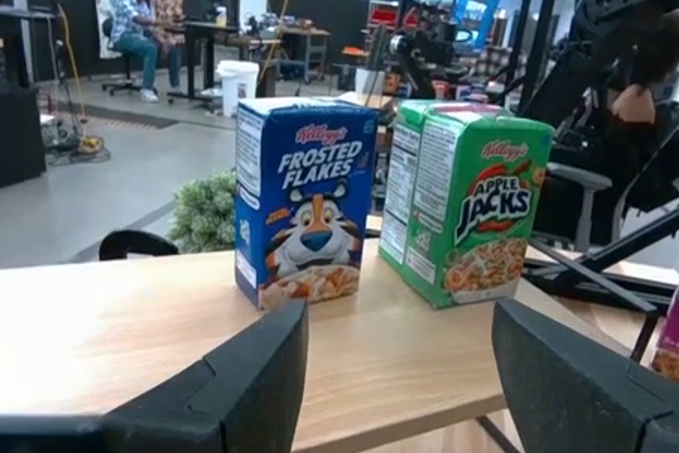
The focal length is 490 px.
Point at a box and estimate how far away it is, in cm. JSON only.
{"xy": [305, 137], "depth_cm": 26.3}
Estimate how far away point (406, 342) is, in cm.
28.8
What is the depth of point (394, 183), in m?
0.36
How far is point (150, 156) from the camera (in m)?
4.03
